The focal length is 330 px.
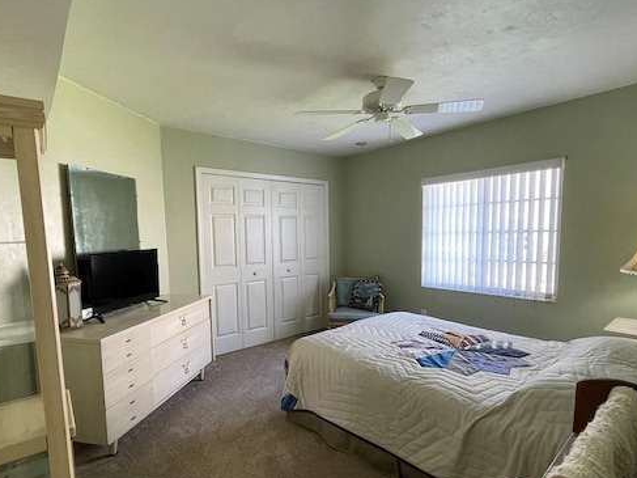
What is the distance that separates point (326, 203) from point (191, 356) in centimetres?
293

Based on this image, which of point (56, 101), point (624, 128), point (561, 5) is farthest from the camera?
point (624, 128)

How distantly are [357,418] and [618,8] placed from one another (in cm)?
261

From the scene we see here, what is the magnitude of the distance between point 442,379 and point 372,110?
1887mm

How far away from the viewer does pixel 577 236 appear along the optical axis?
3.13 m

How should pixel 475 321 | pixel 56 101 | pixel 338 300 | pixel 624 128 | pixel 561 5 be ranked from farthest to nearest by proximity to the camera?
pixel 338 300 > pixel 475 321 > pixel 624 128 > pixel 56 101 > pixel 561 5

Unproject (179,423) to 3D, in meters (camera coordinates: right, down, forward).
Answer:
(-1.07, 1.42, 2.36)

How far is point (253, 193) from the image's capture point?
4134mm

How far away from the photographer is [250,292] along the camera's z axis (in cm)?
412

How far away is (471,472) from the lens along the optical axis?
157 cm

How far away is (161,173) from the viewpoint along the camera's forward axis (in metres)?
3.38

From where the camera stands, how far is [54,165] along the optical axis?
2.26 metres

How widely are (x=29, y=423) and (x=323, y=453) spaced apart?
1.64 m

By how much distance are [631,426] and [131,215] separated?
132 inches

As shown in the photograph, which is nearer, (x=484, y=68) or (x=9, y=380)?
(x=9, y=380)

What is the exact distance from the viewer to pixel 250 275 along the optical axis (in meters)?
4.12

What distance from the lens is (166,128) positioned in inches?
136

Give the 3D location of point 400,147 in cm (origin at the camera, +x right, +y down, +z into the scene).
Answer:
(103, -114, 444)

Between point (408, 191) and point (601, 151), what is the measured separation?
5.97 ft

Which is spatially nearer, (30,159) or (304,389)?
(30,159)

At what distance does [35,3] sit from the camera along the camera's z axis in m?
1.15

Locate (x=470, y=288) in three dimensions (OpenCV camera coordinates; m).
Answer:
(1.68, 0.58, 3.83)

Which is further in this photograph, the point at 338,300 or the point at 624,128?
the point at 338,300
